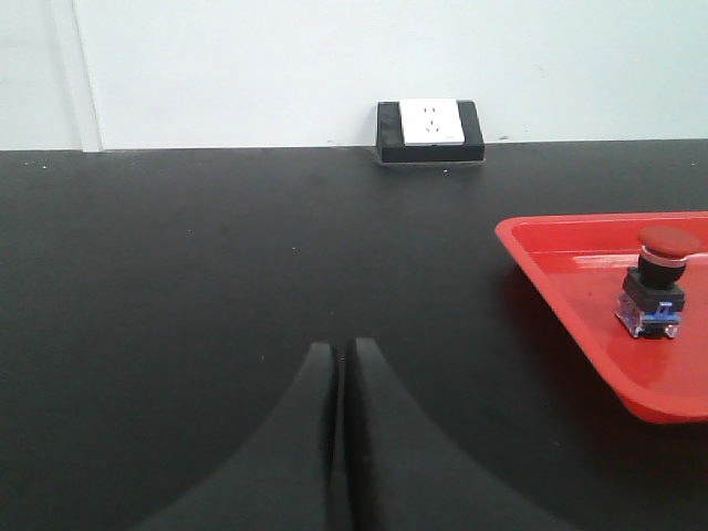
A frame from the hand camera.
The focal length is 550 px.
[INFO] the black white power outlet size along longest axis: 15.0cm
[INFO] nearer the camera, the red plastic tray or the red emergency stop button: The red emergency stop button
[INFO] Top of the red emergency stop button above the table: 7.8cm
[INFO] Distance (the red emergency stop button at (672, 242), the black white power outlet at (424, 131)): 44.9cm
